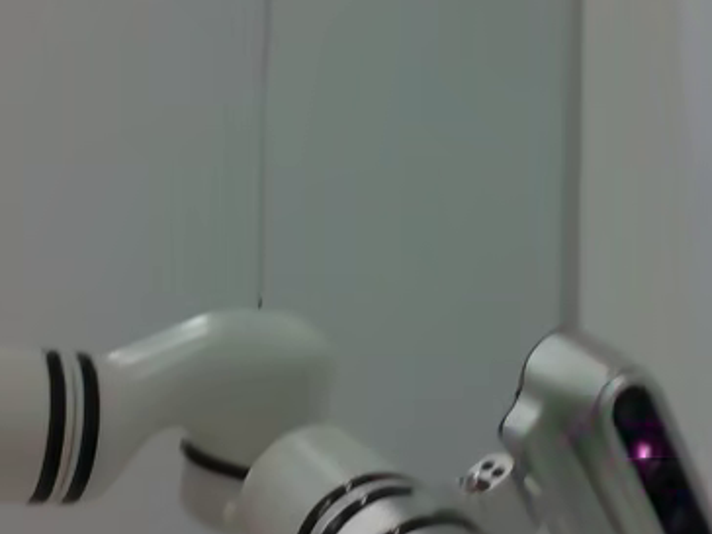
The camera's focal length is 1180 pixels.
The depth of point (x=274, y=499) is 39.8 centimeters.
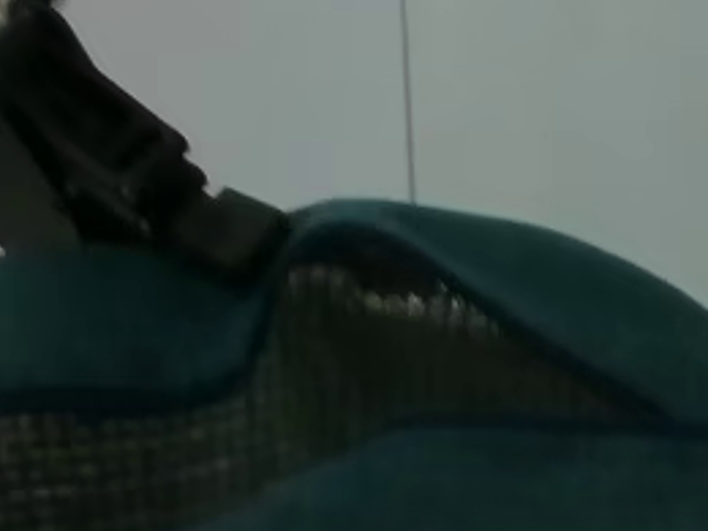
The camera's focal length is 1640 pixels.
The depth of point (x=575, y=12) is 58.8 centimeters.
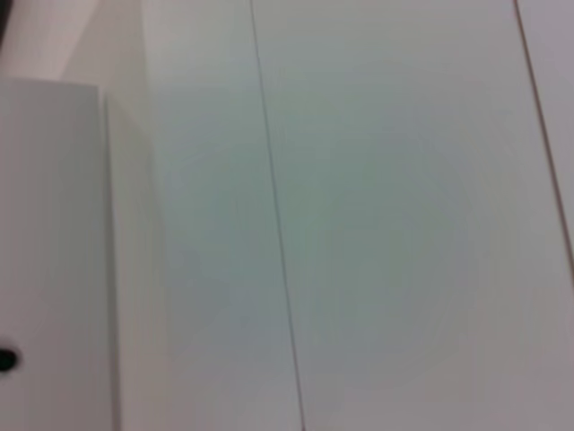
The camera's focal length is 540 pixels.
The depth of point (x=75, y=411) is 128.7 centimeters.
